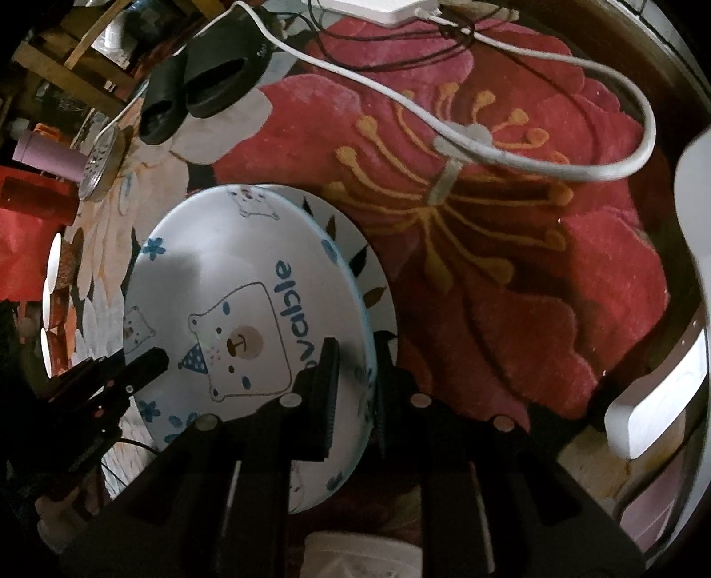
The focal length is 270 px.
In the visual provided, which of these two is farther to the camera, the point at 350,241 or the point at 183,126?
the point at 183,126

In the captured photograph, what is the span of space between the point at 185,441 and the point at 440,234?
166mm

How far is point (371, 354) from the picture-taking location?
0.323 feet

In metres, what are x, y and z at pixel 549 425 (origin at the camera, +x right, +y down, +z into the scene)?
(0.134, 0.096, 0.131)

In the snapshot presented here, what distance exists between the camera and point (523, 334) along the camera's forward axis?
5.66 inches

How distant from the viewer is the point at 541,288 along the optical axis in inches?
5.59

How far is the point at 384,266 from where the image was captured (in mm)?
172

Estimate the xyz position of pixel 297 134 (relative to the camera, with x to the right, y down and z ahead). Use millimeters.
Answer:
(-45, -124, 201)

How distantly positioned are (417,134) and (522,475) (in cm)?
20.4

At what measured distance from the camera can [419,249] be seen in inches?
6.57

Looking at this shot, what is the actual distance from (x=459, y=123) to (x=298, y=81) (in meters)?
0.16

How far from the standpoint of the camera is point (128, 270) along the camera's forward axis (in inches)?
9.75

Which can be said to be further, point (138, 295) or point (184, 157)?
point (184, 157)

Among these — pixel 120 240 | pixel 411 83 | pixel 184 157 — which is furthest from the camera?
pixel 120 240

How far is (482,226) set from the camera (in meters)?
0.16

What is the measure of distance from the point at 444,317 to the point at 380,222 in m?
0.07

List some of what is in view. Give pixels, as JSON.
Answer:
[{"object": "white cable", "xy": [497, 157]}]

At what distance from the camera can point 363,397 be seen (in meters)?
0.10
